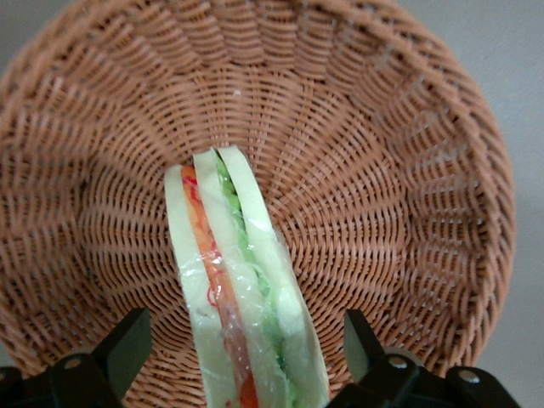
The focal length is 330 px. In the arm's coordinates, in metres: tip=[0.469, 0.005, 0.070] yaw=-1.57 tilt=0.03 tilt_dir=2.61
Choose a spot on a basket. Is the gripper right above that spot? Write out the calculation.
Basket: at (369, 138)
Going straight down, the gripper lands at: (249, 314)
Error right in the image ≈ 0.070 m
Error up in the image ≈ 0.085 m
Image right, in the arm's axes = (cos(yaw), sin(yaw)) = (cos(-1.57), sin(-1.57)) = (0.001, -1.000)
Image up, in the arm's axes = (-sin(yaw), cos(yaw)) = (1.000, 0.001)
Move = error right × image right + error up × image up = 0.070 × (0.001, -1.000) + 0.085 × (1.000, 0.001) = (0.085, -0.070) m
Goal = tip + move = (0.469, 0.005) + (0.085, -0.070) = (0.554, -0.065) m
Length of the move = √(0.085² + (-0.070)²) = 0.110 m
Lined up (within 0.02 m)? 0.110 ≥ 0.02, so no
